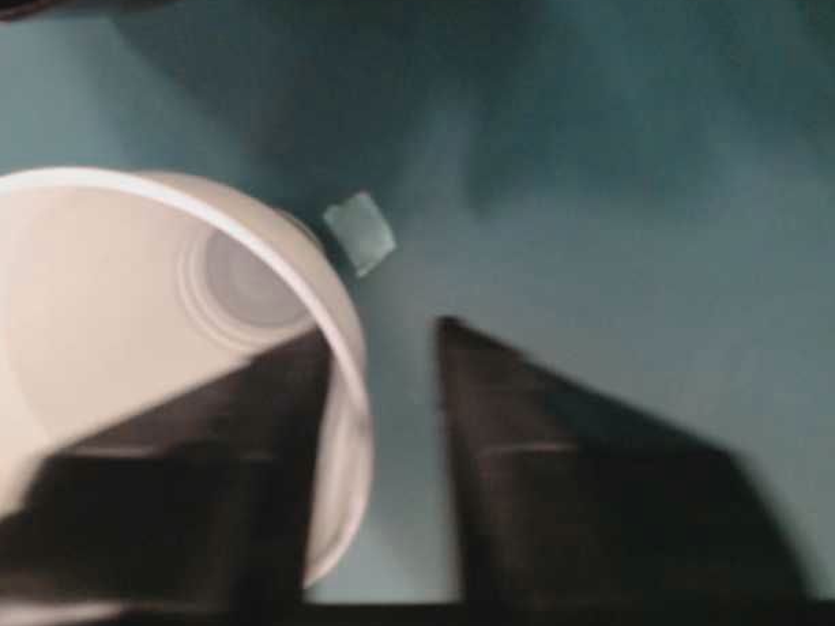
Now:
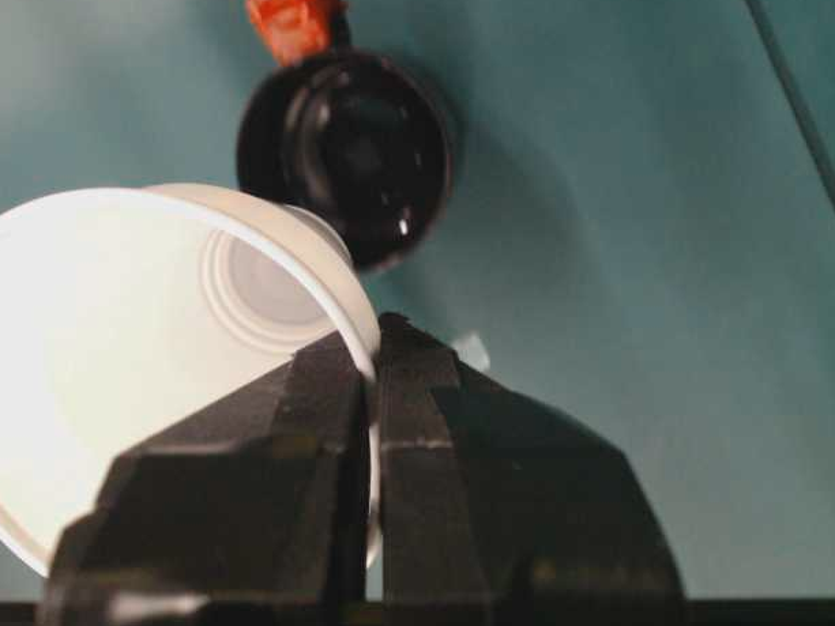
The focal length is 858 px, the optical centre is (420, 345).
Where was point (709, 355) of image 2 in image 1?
[812, 181]
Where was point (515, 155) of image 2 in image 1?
out of view
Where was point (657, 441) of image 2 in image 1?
[719, 352]
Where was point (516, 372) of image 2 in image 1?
[454, 238]
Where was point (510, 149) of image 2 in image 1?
out of view
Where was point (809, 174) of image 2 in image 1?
out of view
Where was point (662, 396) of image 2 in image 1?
[726, 267]
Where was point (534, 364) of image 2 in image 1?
[485, 220]
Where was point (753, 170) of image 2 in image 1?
out of view
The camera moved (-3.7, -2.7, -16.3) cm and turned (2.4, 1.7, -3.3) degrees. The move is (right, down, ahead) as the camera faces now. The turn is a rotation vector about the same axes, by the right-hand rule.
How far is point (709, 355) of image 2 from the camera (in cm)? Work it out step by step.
In image 1: (812, 181)
Lens distortion: small
Corrected for the turn = (812, 181) rotated by (-2.4, -1.7, 3.3) degrees = (787, 241)
Parallax in y = 241 - 355 = -114 px
Pixels from centre = 241 - 345 = -104 px
Depth = (focal length * move down - pixels from centre * move ahead) / parallax = (858 * (-2.7) - (-104) * (-16.3)) / (-114) = (-2316.6 - 1695.2) / (-114) = -4011.8 / (-114) = 35.2 cm
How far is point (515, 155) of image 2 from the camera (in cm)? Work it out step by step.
In image 1: out of view, so can't triangulate
Depth by eye ~ 33.3 cm
